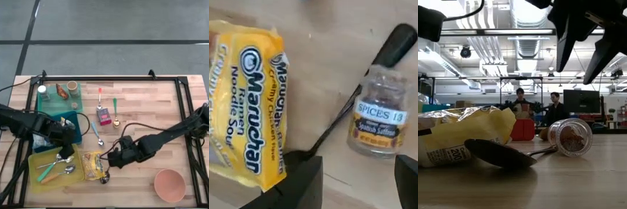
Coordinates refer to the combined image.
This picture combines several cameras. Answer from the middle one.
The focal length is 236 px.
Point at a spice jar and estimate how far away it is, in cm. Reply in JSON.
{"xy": [378, 120], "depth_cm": 15.2}
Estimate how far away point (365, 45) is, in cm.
18.3
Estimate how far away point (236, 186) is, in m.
0.269
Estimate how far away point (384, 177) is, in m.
0.202
